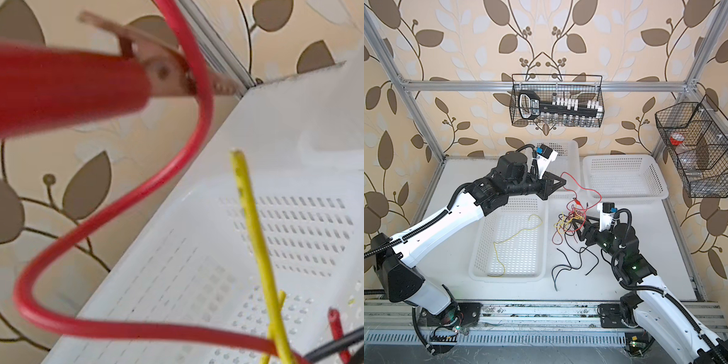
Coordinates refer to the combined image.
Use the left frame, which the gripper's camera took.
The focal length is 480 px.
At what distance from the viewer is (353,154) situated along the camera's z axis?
31.6cm

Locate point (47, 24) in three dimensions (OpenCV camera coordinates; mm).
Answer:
(-183, -220, 827)

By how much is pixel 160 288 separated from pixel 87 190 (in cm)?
40.6

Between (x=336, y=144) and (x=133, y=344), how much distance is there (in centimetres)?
24.3

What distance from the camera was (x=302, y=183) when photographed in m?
0.340

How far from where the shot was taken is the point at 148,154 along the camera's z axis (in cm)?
89.2

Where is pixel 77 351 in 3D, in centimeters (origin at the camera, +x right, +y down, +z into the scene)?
(-7.9, 13.3, 44.0)

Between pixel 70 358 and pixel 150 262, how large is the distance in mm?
95

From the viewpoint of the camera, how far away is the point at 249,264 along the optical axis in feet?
1.563

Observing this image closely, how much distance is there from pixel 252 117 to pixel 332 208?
0.487 meters

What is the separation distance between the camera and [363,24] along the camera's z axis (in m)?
0.659

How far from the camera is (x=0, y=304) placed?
793 millimetres

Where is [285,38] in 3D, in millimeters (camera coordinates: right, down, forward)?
(175, -226, 794)

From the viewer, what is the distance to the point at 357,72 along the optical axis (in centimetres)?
40.5

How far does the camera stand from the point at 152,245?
470 millimetres

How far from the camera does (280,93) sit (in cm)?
78.0
